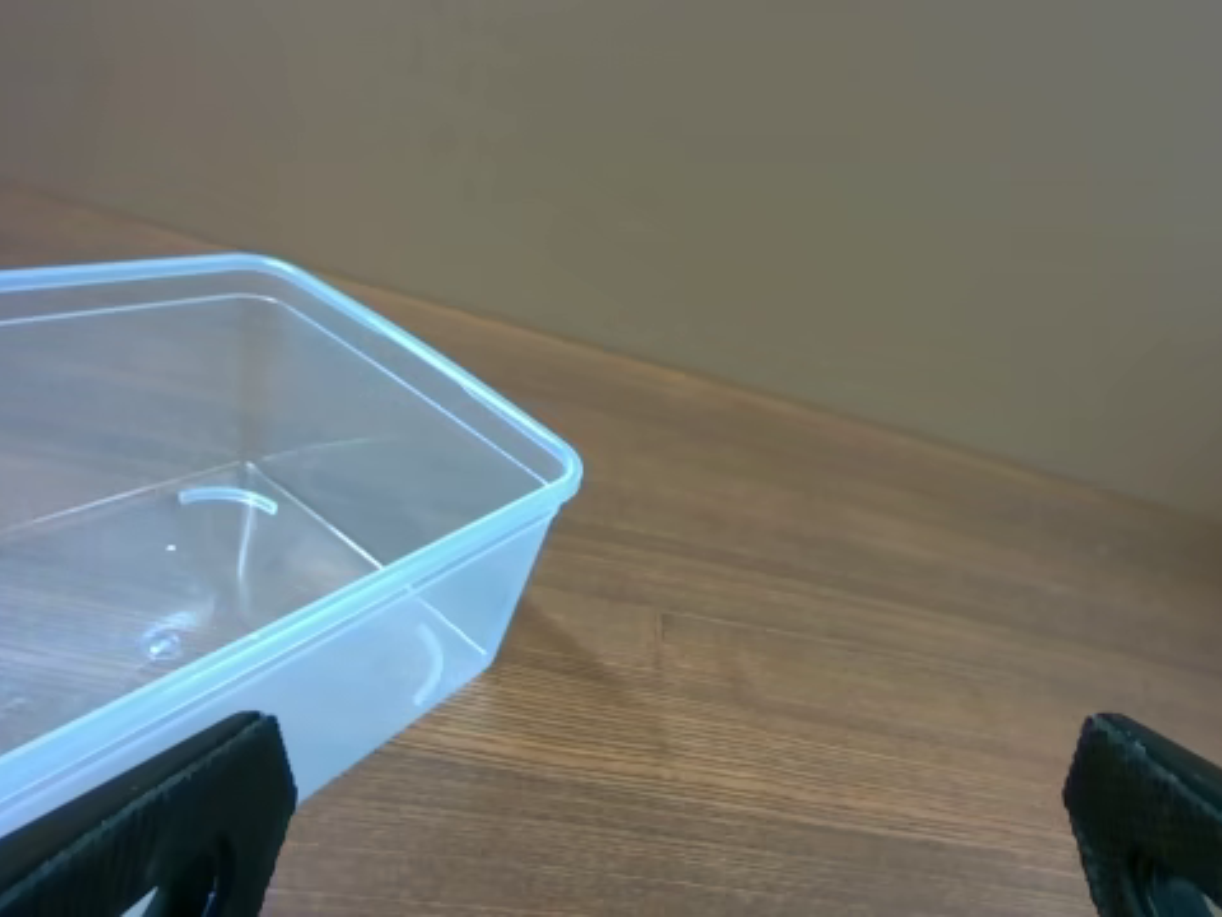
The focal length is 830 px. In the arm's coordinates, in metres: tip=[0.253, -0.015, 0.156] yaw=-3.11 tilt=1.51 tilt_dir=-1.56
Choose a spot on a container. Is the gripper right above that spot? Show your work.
Container: at (217, 500)
Spot straight below the gripper: below the image
Offset right in the image ≈ -0.153 m
Offset up in the image ≈ 0.230 m
Image right, in the arm's axes = (cos(yaw), sin(yaw)) = (cos(-3.11), sin(-3.11)) = (-1.000, -0.032)
Image up, in the arm's axes = (-sin(yaw), cos(yaw)) = (0.032, -1.000)
Move = offset right * image right + offset up * image up = -0.153 * (-1.000, -0.032) + 0.230 * (0.032, -1.000) = (0.160, -0.225) m
Target = tip + move = (0.253, -0.015) + (0.160, -0.225) = (0.413, -0.240) m
Length of the move = sqrt(0.160^2 + (-0.225)^2) = 0.276 m
Lined up (within 0.02 m)? 0.276 >= 0.02, so no
